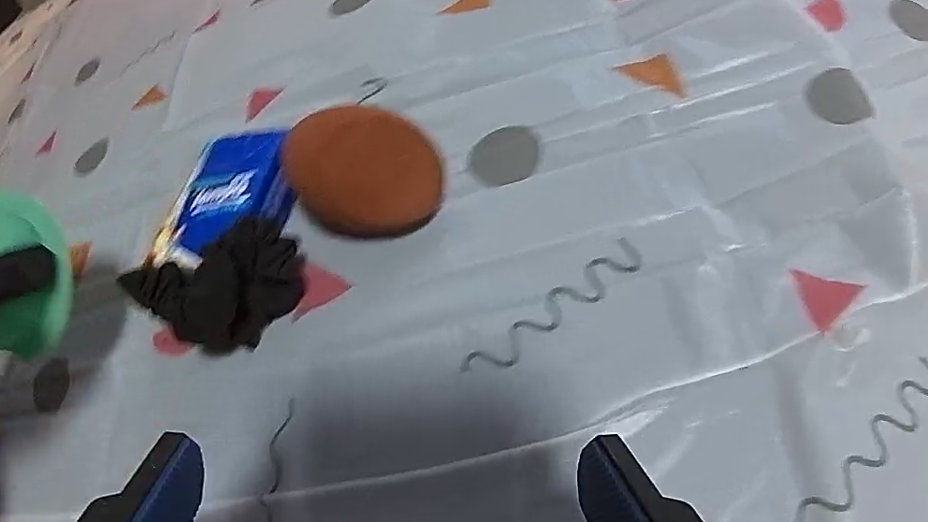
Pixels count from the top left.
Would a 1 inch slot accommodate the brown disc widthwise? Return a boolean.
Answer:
False
